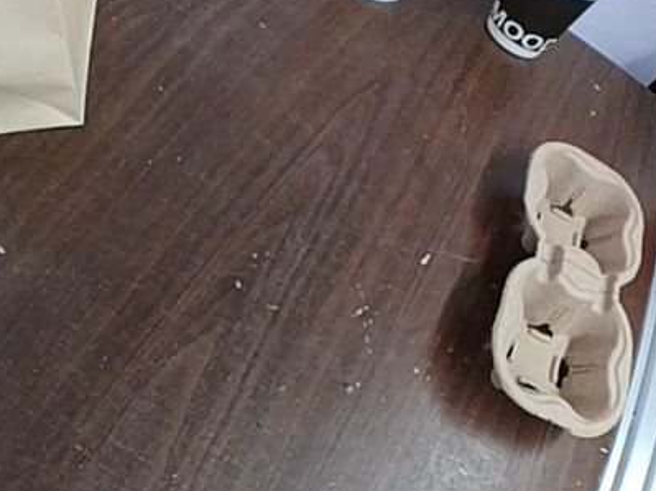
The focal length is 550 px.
What's the range from the camera to the surface at column 482, row 427? Roughly 32.1 cm.
closer to camera: the surface at column 617, row 105 or the surface at column 263, row 184? The surface at column 263, row 184.
Estimate the distance that separates the surface at column 254, row 434 and the surface at column 293, row 408. Roughly 2.7 cm.
Looking at this photo, what's the depth of the surface at column 293, row 408? Roughly 30.1 cm.
